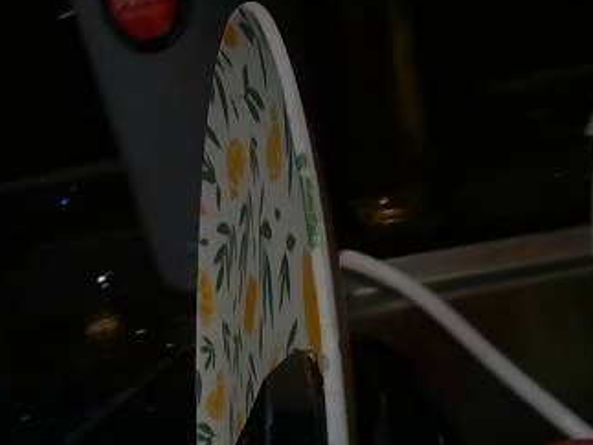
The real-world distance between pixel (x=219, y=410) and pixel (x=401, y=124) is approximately 26.5 cm.
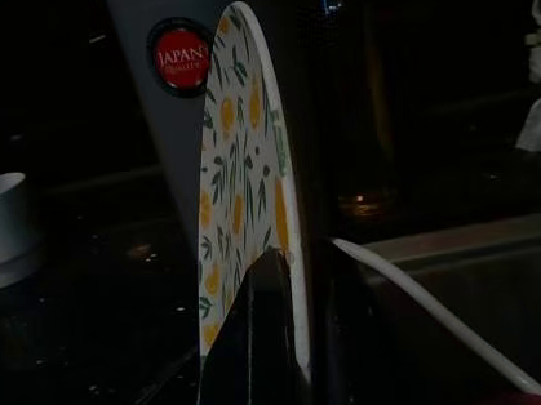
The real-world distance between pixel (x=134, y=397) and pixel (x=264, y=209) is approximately 19.6 cm.
